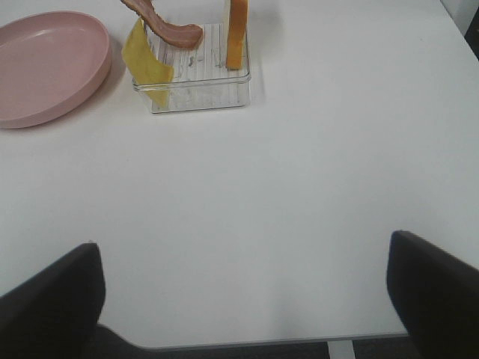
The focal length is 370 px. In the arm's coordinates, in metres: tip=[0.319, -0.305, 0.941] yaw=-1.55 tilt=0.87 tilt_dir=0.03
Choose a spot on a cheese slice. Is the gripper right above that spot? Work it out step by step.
Cheese slice: pixel (236, 22)
Spot straight below the gripper: (237, 329)
Gap right in the image ≈ 0.002 m
Gap up in the image ≈ 0.320 m
Image right, in the arm's axes = (cos(yaw), sin(yaw)) = (cos(-1.55), sin(-1.55)) = (0.021, -1.000)
Image up, in the arm's axes = (-sin(yaw), cos(yaw)) = (1.000, 0.021)
Move = gap right × image right + gap up × image up = 0.002 × (0.021, -1.000) + 0.320 × (1.000, 0.021) = (0.320, 0.005) m
New position = tip + move = (0.319, -0.305) + (0.320, 0.005) = (0.639, -0.300) m
Length of the move = √(0.320² + 0.005²) = 0.320 m
Lined up (within 0.02 m)? 0.320 ≥ 0.02, so no
